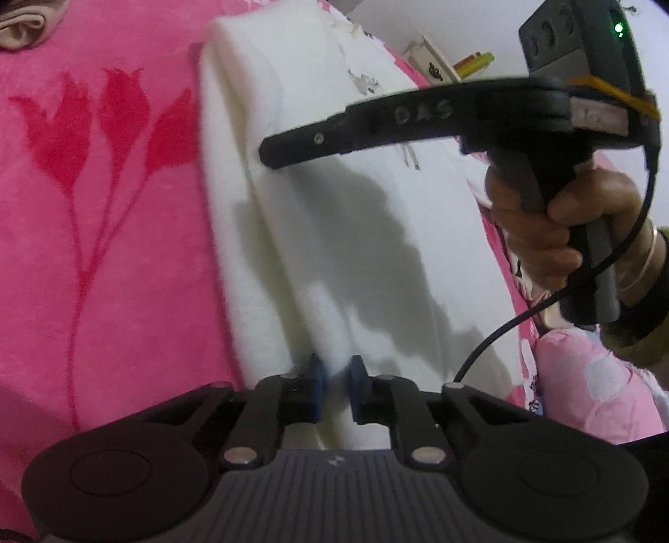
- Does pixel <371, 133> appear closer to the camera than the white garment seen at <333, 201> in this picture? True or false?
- true
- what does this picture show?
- a black gripper closes in on a folded white cloth lying on bright pink fabric, while a person's hand holds another black gripper device above it.
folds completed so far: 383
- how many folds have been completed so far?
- 383 folds
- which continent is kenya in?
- kenya is in africa.
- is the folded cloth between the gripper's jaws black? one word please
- no
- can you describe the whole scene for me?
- a soft white folded cloth lies on a bright pink surface with a darker pink flower design, and black gripper jaws reach toward it from the bottom. on the right, a hand with a bangle on the wrist holds a second black device with a small green light and a cable. a pink thing with pale spots is off to the right, and a bit of beige fabric shows in the top left corner.
